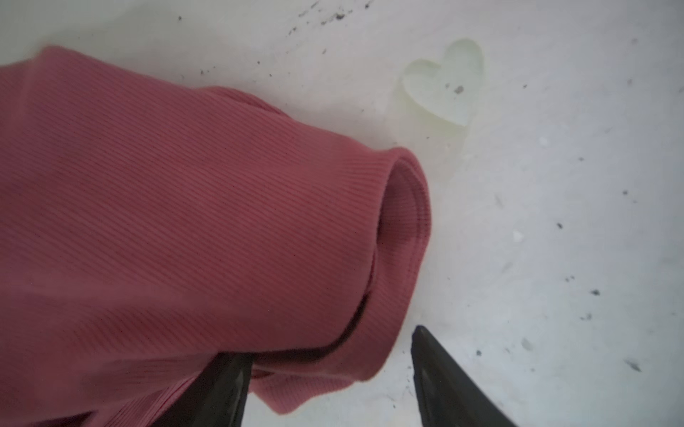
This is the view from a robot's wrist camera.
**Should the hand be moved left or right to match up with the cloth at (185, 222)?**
That's left.

